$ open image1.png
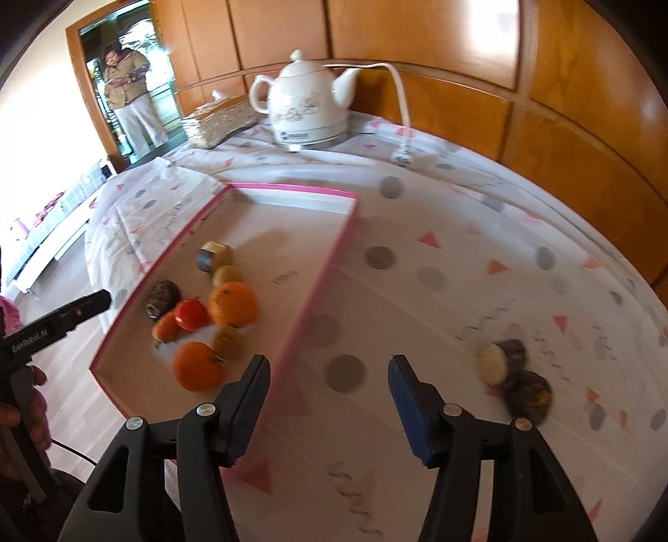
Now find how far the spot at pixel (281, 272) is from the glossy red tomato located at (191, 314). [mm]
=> 95 mm
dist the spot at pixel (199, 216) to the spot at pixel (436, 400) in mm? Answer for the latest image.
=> 314 mm
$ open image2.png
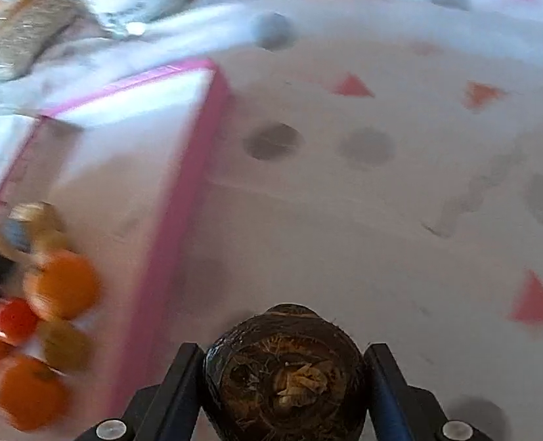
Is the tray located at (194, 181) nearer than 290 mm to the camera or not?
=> yes
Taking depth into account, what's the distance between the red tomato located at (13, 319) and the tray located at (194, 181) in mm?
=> 134 mm
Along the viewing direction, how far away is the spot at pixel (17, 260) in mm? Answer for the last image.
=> 253 mm
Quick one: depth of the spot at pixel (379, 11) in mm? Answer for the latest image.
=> 258 mm
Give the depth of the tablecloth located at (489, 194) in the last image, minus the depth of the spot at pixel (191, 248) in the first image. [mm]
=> -102 mm
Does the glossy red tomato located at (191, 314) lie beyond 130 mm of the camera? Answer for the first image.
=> yes
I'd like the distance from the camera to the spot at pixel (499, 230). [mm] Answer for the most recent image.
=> 167 mm
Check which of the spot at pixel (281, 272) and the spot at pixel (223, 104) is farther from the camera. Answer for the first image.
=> the spot at pixel (223, 104)
